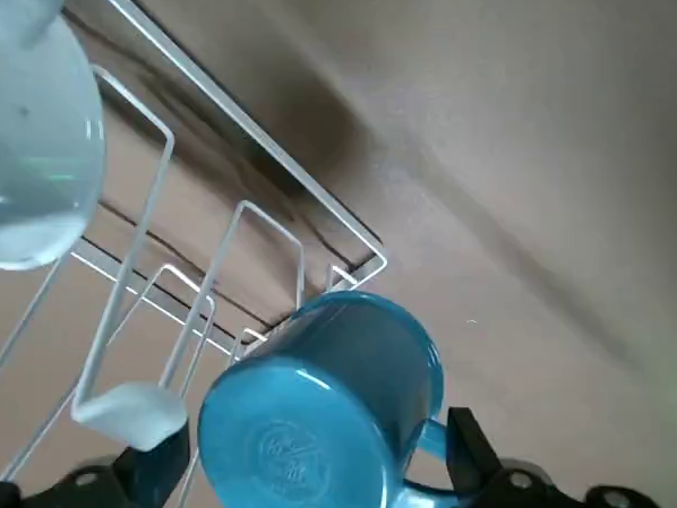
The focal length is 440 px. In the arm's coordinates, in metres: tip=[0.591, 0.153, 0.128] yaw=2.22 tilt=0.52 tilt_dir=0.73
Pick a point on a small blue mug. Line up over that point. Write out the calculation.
Small blue mug: at (319, 419)
Spot straight below the gripper: (320, 414)
Gap right in the image: about 0.001 m
Gap up in the image: about 0.027 m
Image right, in the arm's axes = (cos(yaw), sin(yaw)) = (cos(2.22), sin(2.22)) = (-0.605, 0.797)
Image up, in the arm's axes = (-sin(yaw), cos(yaw)) = (-0.797, -0.605)
Move = gap right * image right + gap up * image up = 0.001 * (-0.605, 0.797) + 0.027 * (-0.797, -0.605) = (-0.022, -0.016) m
Goal = tip + move = (0.591, 0.153) + (-0.022, -0.016) = (0.569, 0.137) m
Distance to move = sqrt((-0.022)^2 + (-0.016)^2) = 0.027 m
Lined up before moving (within 0.02 m)? 0.027 >= 0.02, so no
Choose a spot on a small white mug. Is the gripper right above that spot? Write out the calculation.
Small white mug: at (30, 153)
Spot straight below the gripper: (320, 414)
Gap right in the image: about -0.059 m
Gap up in the image: about 0.099 m
Image right, in the arm's axes = (cos(yaw), sin(yaw)) = (cos(2.22), sin(2.22)) = (-0.605, 0.797)
Image up, in the arm's axes = (-sin(yaw), cos(yaw)) = (-0.797, -0.605)
Move = gap right * image right + gap up * image up = -0.059 * (-0.605, 0.797) + 0.099 * (-0.797, -0.605) = (-0.043, -0.107) m
Goal = tip + move = (0.591, 0.153) + (-0.043, -0.107) = (0.548, 0.046) m
Distance to move = sqrt((-0.043)^2 + (-0.107)^2) = 0.115 m
Lined up (within 0.02 m)? 0.115 >= 0.02, so no
